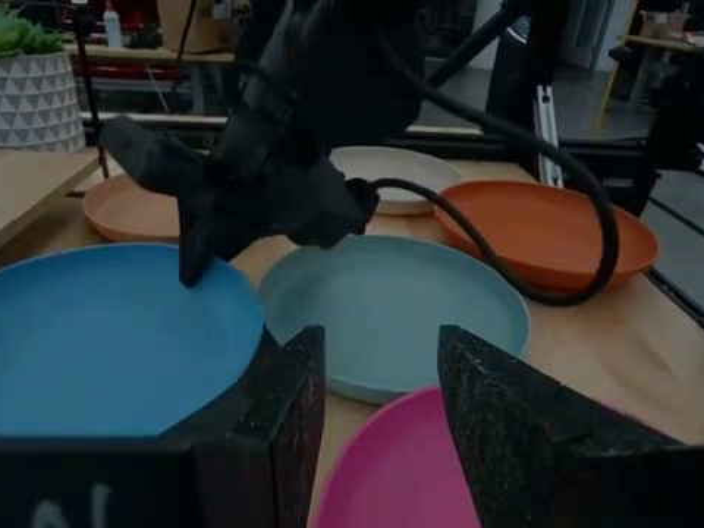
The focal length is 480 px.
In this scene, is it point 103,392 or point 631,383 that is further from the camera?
point 631,383

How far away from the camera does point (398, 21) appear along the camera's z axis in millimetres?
210

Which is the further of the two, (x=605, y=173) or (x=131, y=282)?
(x=605, y=173)

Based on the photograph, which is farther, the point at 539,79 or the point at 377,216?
the point at 539,79

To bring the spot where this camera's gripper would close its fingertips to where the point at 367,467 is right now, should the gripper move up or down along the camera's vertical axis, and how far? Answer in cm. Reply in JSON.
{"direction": "down", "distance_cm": 7.4}

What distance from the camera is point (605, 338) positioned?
13.52 inches

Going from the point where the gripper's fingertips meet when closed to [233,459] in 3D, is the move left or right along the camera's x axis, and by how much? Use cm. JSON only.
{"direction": "left", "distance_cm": 2.1}

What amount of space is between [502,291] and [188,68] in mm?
2605

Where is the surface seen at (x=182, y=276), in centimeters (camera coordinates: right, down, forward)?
(-11.9, 0.9, 33.2)

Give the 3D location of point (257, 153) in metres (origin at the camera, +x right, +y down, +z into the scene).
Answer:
(-0.056, -0.066, 0.282)

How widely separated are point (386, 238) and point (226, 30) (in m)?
2.413

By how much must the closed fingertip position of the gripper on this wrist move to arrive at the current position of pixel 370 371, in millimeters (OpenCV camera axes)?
(2, 46, 182)

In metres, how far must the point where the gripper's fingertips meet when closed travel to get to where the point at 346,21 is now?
0.157

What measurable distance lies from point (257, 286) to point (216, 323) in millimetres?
62

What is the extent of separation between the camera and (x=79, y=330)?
0.300m

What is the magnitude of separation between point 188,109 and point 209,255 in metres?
2.805

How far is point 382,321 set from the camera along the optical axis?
0.337 m

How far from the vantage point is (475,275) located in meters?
0.381

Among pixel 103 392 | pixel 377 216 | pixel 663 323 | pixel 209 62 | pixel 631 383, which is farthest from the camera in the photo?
pixel 209 62

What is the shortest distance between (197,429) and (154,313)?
0.283m

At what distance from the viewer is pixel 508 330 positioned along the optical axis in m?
0.329

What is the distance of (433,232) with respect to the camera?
0.470 m

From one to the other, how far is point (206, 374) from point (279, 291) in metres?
0.091

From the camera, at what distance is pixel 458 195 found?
489 mm

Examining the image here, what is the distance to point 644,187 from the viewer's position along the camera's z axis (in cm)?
68.8

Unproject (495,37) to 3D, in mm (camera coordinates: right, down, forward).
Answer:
(185, -293, 617)

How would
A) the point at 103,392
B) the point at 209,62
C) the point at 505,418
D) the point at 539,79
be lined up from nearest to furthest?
the point at 505,418 < the point at 103,392 < the point at 539,79 < the point at 209,62
